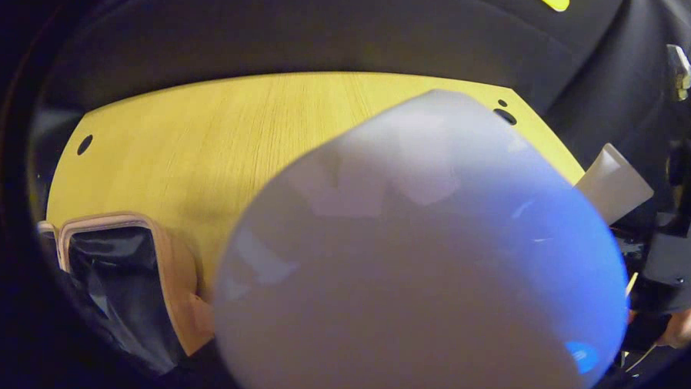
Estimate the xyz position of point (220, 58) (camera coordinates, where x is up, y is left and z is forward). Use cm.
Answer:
(23.4, 22.3, 31.1)

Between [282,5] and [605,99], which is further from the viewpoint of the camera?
[605,99]

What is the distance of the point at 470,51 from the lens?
0.35m

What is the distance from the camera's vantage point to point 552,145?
38.1 cm

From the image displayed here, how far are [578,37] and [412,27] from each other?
17.03 inches

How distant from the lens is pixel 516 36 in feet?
0.98

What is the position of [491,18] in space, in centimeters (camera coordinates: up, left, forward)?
(34.2, -22.4, 26.4)

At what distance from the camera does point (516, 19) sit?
10.10 inches

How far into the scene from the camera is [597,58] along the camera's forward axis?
0.30m

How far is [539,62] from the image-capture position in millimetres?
364

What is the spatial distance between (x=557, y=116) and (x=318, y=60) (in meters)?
0.72

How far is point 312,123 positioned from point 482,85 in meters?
0.41

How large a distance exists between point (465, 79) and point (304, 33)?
357 mm

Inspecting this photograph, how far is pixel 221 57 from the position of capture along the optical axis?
0.31 metres

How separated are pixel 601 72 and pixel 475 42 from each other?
463mm

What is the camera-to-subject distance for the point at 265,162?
0.31 m

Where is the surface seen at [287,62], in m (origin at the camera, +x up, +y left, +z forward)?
(0.242, 0.111, 0.355)

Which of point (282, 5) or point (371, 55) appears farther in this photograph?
point (371, 55)

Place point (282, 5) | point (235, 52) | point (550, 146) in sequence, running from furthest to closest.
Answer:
point (550, 146)
point (235, 52)
point (282, 5)

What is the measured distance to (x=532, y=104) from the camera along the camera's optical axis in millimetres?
529

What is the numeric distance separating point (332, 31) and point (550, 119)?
72.3 cm

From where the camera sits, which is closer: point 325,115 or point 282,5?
point 282,5

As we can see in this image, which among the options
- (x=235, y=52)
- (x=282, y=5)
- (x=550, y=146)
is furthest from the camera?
(x=550, y=146)
